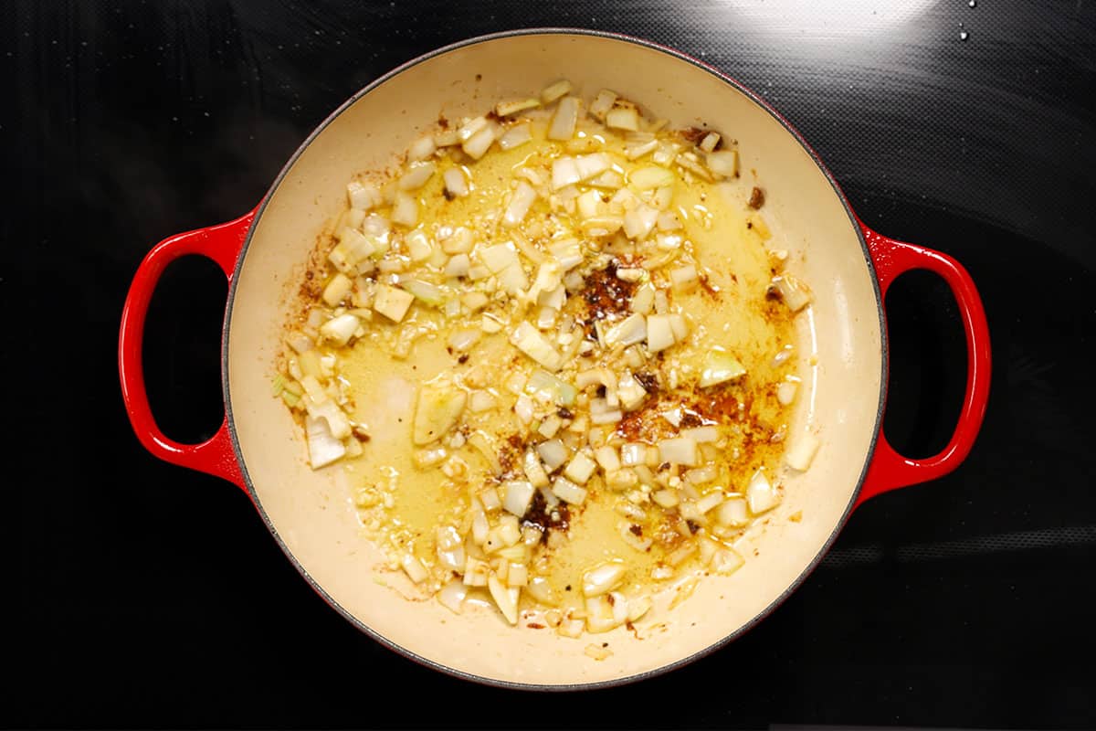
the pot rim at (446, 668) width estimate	303 mm.
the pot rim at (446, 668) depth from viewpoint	561 mm.
